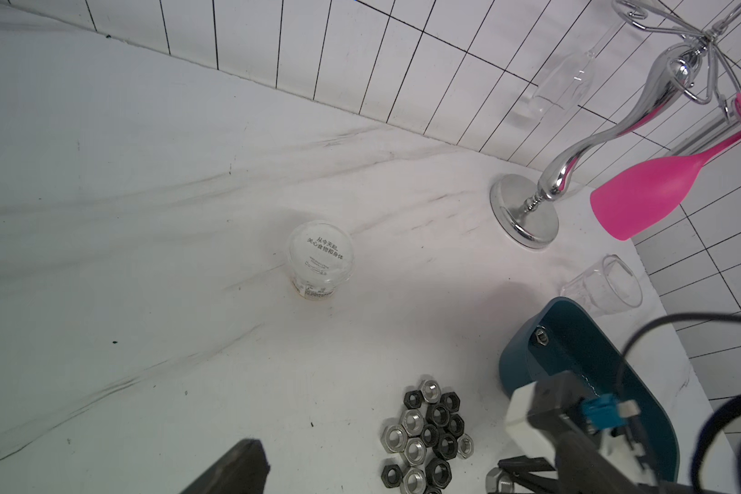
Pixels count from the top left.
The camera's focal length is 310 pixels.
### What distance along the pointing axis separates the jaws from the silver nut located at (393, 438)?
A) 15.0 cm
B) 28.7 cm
A) 15.0 cm

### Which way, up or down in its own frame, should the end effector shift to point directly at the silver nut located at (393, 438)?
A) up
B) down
B) down

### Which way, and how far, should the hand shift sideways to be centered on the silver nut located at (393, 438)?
Left 0.8 cm

